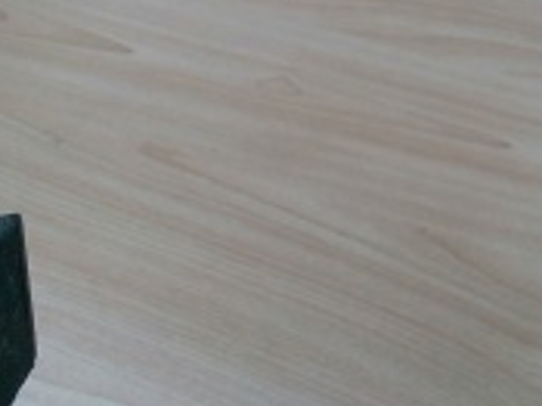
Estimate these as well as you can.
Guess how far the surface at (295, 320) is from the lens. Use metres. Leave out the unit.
0.230

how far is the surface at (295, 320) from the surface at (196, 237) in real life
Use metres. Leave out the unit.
0.050

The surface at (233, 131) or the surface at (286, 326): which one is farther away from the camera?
surface at (233, 131)

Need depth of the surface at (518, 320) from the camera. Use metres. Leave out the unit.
0.231

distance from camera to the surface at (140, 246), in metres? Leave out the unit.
0.248

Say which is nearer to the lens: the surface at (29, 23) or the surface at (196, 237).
surface at (196, 237)

